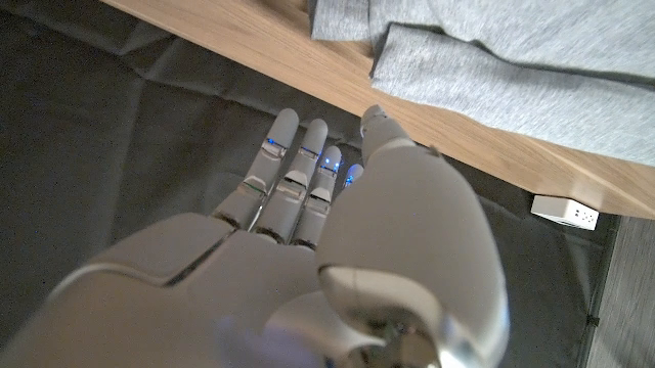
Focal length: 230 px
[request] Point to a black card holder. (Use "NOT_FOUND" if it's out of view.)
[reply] NOT_FOUND
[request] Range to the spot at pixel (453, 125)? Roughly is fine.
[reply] around 32 centimeters
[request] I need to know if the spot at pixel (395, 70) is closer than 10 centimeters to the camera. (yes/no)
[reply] no
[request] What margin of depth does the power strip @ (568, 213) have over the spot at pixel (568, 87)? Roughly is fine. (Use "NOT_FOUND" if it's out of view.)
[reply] around 37 centimeters
